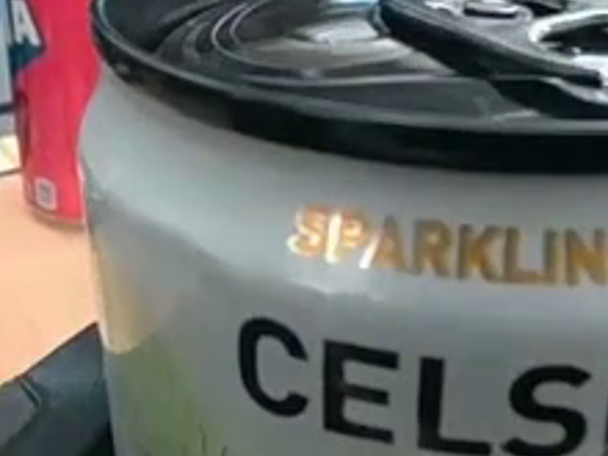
Calculate the distance from pixel <200, 189> to pixel <34, 109>. (in mm) Number only.
324

Depth-wise, pixel <34, 109> or pixel <34, 424>: which comes first?
pixel <34, 424>

Compute the depth of pixel <515, 216> in camera coordinates. (in mm) Number only.
42

